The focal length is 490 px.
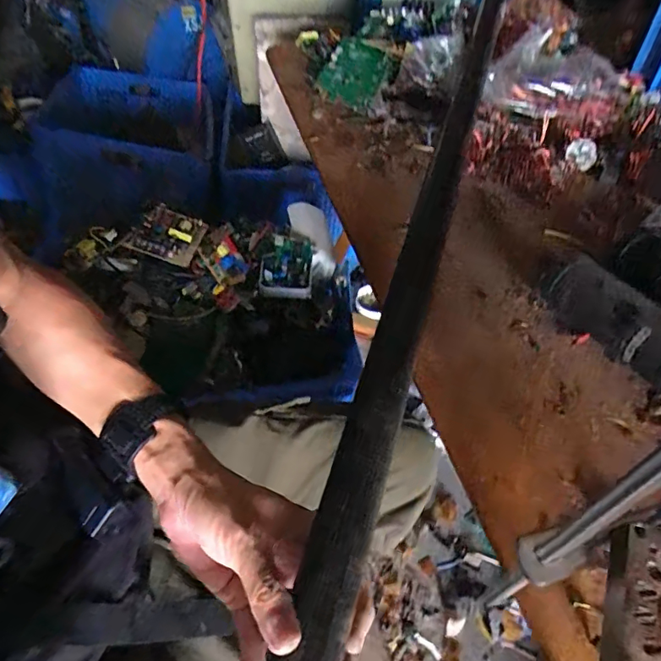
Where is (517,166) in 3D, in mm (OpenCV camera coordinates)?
(224, -197, 587)

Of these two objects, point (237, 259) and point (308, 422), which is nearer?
point (308, 422)

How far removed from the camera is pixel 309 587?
0.28 metres

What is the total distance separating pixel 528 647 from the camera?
2.957ft

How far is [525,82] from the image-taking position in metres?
0.67

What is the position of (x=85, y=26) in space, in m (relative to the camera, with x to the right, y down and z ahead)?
(-0.906, -1.125, 1.816)

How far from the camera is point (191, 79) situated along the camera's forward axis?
1.75m

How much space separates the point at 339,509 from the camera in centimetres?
31.3

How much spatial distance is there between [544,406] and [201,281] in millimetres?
556

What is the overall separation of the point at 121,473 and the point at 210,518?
4.11 inches

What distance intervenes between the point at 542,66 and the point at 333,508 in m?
0.68

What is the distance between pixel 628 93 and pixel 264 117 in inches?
37.38

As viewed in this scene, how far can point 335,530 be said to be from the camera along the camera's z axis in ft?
1.00

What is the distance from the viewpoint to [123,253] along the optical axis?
80.8cm

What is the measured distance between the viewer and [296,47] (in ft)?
2.83

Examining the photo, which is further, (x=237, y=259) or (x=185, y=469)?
(x=237, y=259)

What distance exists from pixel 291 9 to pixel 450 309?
127.5cm

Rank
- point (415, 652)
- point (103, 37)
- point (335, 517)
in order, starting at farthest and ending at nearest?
point (103, 37), point (415, 652), point (335, 517)

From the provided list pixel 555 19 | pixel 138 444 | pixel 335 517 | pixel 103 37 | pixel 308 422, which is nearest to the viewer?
pixel 335 517

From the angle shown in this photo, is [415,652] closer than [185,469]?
No

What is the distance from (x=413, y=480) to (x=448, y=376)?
218mm

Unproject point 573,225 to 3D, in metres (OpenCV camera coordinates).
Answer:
(0.270, -0.117, 0.545)

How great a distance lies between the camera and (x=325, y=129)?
2.382 ft
